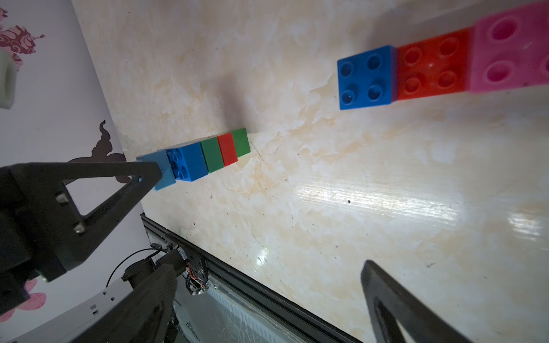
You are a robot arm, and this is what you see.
> Check whether the loose bricks at x=430, y=71 sits less than 200 mm away from the jaw tips.
(1) No
(2) Yes
(2)
